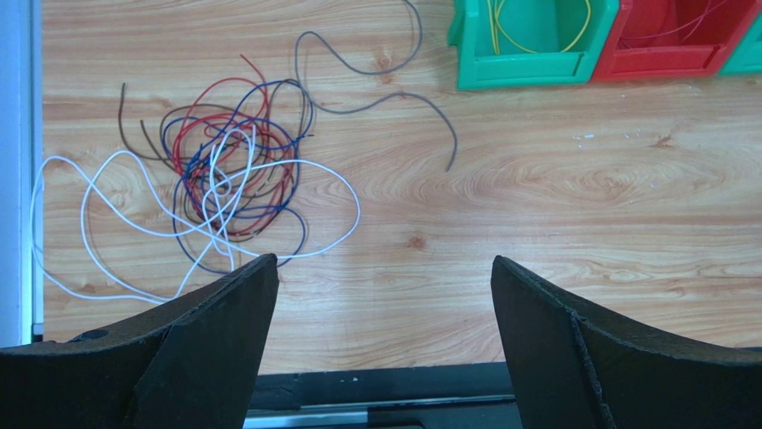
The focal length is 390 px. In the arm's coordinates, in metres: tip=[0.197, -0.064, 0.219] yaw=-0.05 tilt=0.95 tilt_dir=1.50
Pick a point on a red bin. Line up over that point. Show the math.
Red bin: pixel (675, 37)
Where the gripper would land: (379, 254)
Gap right in the image ≈ 0.290 m
Gap up in the image ≈ 0.217 m
Image right, in the arm's axes = (cos(yaw), sin(yaw)) = (cos(-0.05), sin(-0.05)) = (0.999, -0.050)
Image up, in the arm's axes = (-sin(yaw), cos(yaw)) = (0.050, 0.999)
Move = gap right × image right + gap up × image up = 0.290 × (0.999, -0.050) + 0.217 × (0.050, 0.999) = (0.301, 0.202) m
Target = tip + move = (0.197, -0.064) + (0.301, 0.202) = (0.498, 0.138) m
Length of the move = √(0.301² + 0.202²) = 0.362 m
Lined up to begin with (within 0.02 m)? 0.362 ≥ 0.02, so no
